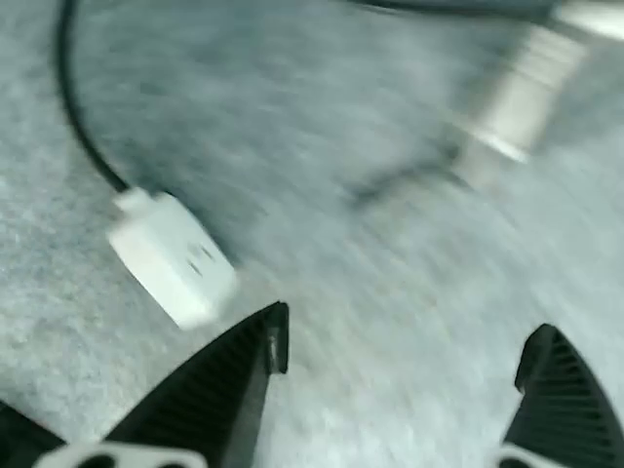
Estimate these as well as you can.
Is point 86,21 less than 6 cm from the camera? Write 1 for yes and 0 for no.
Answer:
0
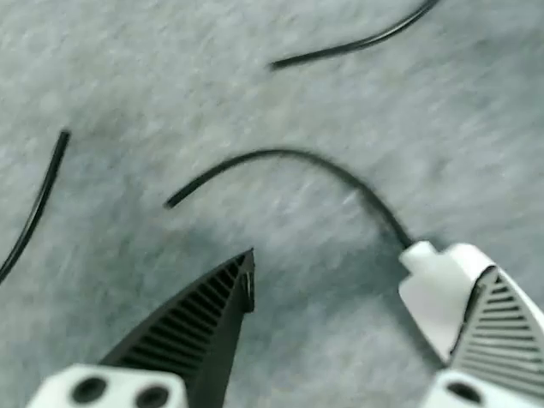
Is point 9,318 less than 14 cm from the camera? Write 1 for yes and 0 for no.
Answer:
0
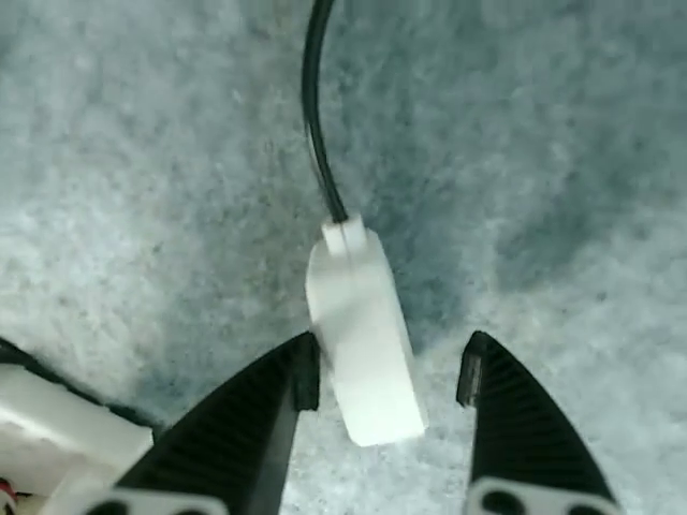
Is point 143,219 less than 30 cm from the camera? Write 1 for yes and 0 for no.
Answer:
1
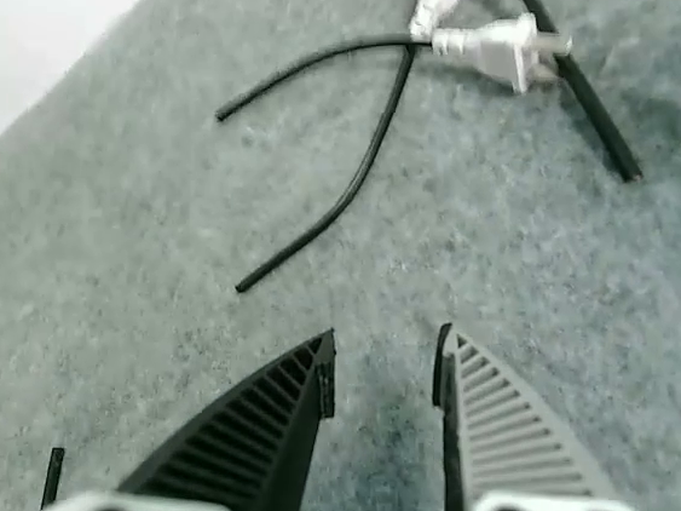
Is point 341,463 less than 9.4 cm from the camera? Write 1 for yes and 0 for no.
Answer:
0
